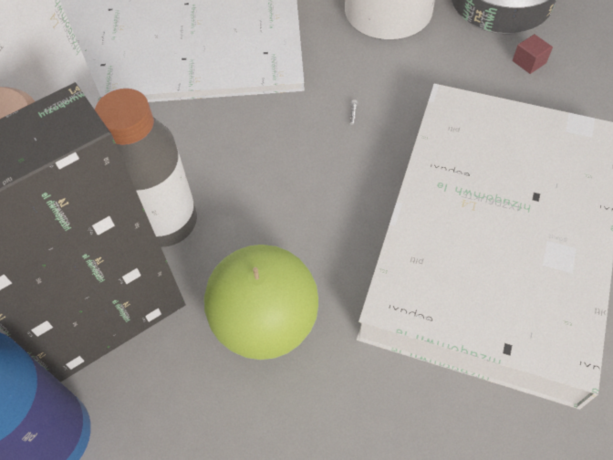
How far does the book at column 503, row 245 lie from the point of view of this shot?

15.8 inches

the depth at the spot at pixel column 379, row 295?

15.2 inches

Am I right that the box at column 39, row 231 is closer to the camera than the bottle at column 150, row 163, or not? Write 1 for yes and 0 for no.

1

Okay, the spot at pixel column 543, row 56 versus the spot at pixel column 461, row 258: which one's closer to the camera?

the spot at pixel column 461, row 258

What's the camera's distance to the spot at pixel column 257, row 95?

20.0 inches

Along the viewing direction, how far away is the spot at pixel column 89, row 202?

11.4 inches

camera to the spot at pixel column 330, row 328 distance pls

16.0 inches

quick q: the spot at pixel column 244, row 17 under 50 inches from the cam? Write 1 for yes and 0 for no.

1

